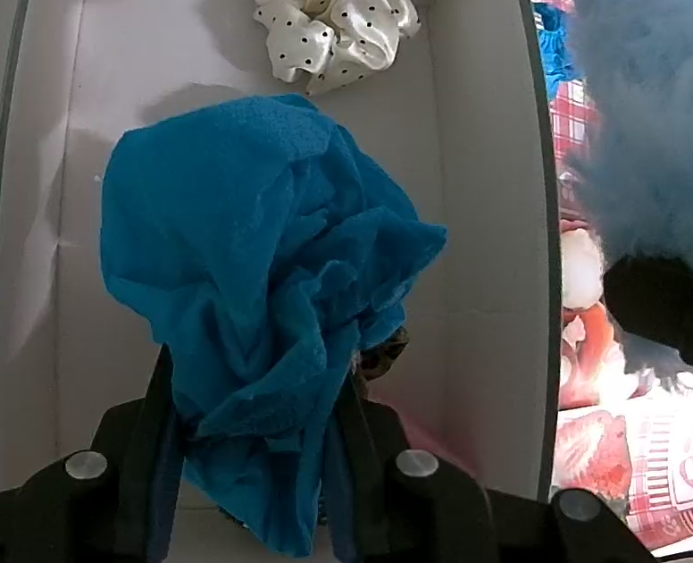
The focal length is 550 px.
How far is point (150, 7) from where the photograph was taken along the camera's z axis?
0.812ft

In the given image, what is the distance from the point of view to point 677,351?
10.1 centimetres

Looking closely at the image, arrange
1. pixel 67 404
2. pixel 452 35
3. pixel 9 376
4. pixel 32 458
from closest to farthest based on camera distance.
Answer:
pixel 9 376, pixel 32 458, pixel 67 404, pixel 452 35

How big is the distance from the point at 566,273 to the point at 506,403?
65mm

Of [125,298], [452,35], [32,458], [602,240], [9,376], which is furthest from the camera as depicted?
[452,35]

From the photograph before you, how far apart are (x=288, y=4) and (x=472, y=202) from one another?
0.427 ft

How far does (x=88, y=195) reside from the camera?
0.783ft

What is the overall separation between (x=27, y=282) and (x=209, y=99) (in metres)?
0.13

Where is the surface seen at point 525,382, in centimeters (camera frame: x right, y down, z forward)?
(7.5, 4.2, 21.6)

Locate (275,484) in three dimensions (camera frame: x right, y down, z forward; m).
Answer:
(-0.012, 0.039, 0.100)

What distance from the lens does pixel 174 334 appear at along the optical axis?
8.3 centimetres

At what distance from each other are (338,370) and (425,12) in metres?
0.27

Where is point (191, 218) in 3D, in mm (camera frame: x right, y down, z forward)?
(-23, -9, 77)

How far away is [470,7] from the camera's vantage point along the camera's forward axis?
24.8 cm

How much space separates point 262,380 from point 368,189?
0.04 metres

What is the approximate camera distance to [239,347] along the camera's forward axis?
0.271 feet

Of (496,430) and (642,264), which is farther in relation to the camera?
(496,430)

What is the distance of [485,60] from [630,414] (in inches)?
9.94

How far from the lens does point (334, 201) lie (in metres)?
0.10

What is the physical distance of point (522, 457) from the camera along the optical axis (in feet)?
0.69

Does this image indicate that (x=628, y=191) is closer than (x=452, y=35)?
Yes

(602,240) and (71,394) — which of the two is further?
(71,394)

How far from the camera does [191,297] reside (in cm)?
8.2
